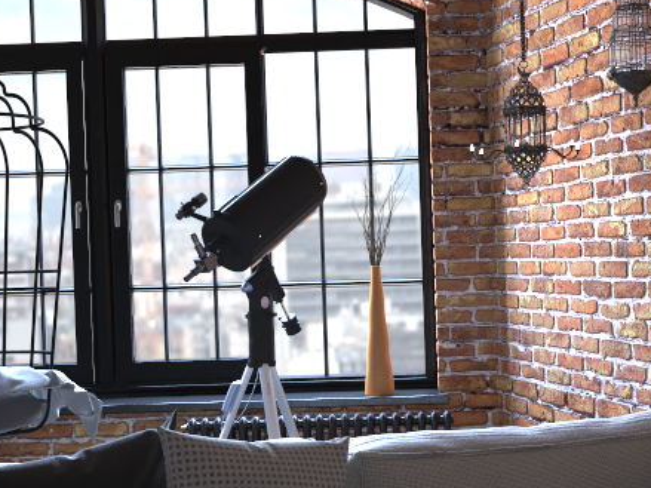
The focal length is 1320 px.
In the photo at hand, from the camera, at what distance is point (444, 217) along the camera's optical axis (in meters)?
5.37

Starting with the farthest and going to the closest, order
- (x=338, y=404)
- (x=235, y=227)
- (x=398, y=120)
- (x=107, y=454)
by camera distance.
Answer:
(x=398, y=120) → (x=338, y=404) → (x=235, y=227) → (x=107, y=454)

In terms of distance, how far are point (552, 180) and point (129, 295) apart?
1.99 meters

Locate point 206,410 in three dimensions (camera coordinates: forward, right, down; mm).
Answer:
(5381, -483, 679)

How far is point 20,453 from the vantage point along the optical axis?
216 inches

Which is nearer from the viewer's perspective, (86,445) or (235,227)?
(235,227)

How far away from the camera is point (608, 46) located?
12.8 ft

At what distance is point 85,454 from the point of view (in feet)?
9.18

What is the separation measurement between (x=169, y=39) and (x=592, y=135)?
2.13 metres

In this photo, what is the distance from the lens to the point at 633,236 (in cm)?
412

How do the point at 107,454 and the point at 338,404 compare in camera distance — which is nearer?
the point at 107,454

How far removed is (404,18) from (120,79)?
38.2 metres

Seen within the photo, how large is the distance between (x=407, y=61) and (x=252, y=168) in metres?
38.1

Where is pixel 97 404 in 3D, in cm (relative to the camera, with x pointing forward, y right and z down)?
(426, -73, 52)

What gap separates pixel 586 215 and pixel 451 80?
1.14 metres

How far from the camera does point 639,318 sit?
409 cm

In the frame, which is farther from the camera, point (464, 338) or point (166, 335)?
point (166, 335)

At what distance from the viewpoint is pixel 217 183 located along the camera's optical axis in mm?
43405

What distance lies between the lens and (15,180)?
4269cm

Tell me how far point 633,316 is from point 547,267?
0.69 m

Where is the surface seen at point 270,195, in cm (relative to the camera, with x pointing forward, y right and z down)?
(458, -19, -17)

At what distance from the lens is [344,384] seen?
5.61 meters

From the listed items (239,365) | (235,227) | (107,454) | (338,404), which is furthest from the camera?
(239,365)
